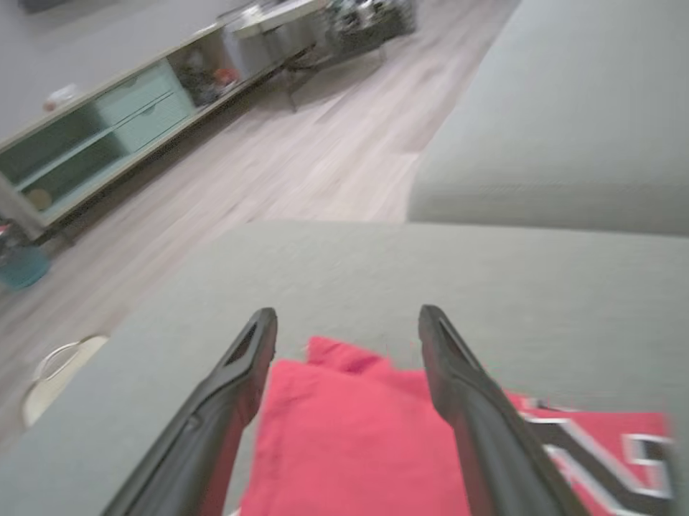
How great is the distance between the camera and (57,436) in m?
0.342

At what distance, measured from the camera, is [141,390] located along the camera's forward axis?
0.342 metres

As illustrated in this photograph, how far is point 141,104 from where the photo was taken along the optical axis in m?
1.875

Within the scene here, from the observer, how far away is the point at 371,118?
1608 millimetres

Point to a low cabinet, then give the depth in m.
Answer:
(90, 135), 1.800 m

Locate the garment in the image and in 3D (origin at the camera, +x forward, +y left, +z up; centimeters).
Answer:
(349, 436), at (19.8, -0.3, -10.0)

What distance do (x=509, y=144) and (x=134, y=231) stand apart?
62.71 inches

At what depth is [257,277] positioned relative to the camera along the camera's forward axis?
0.419 metres

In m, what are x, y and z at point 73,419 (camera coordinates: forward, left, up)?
(0.352, 0.276, -0.165)

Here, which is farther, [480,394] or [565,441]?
[565,441]

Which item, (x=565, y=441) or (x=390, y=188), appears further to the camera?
(x=390, y=188)

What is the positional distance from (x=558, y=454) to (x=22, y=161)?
226.6 cm

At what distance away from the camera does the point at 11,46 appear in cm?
158.8

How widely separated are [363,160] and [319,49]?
1880 mm

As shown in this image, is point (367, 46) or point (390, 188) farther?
point (367, 46)

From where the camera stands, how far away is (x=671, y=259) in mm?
267

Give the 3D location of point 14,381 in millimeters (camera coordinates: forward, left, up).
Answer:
(1089, 1054, -397)

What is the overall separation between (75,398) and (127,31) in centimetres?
234.0

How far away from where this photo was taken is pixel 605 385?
212mm
